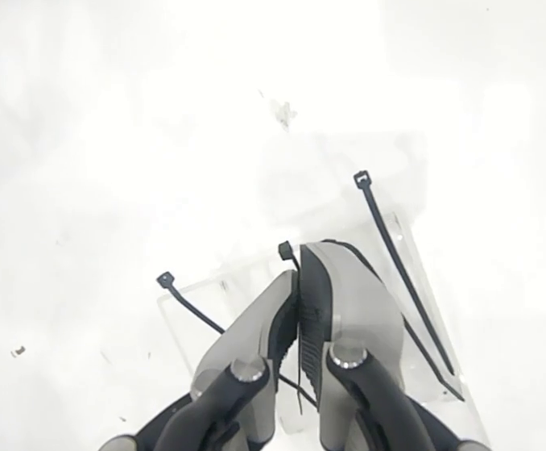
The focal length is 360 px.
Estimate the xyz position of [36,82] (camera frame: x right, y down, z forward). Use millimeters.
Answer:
(-114, -67, 193)

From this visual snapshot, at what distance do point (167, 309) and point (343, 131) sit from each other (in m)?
0.12

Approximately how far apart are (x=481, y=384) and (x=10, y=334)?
0.841ft

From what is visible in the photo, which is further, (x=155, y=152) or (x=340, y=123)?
(x=155, y=152)

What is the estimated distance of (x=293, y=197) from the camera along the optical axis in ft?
0.52

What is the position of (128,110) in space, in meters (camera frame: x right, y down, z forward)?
(-0.066, -0.052, 0.179)

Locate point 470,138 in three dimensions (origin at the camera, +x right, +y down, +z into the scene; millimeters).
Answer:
(75, -32, 135)

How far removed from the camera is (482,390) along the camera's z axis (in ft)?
0.45

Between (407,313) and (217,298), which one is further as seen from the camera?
(217,298)

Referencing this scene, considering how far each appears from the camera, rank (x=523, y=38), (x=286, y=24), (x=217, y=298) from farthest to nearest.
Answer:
(x=217, y=298) → (x=286, y=24) → (x=523, y=38)

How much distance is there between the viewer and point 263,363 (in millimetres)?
72

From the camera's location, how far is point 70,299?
7.94 inches

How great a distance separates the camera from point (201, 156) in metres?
0.17

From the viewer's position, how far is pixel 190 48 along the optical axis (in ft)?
0.55

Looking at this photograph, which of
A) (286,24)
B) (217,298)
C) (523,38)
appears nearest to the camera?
(523,38)

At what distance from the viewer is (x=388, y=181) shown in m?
0.14

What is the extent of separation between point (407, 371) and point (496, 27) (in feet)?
0.45

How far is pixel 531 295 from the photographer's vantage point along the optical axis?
0.13 metres

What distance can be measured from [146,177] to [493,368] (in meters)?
0.18

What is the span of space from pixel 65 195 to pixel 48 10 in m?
0.08

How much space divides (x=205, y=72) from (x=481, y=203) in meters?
0.13

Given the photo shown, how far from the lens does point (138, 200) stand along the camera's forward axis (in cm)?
18.2
